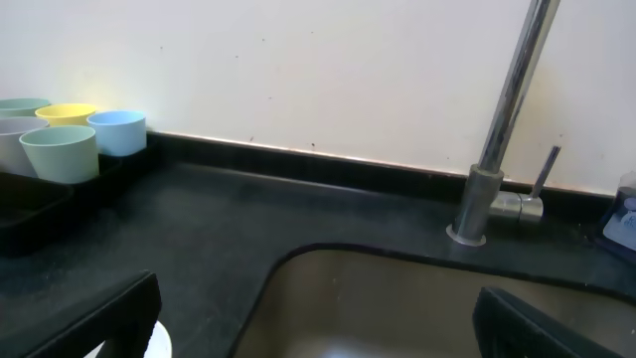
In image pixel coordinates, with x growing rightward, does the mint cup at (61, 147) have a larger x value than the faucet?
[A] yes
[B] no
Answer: [B]
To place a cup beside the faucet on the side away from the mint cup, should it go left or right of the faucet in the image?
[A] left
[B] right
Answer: [B]
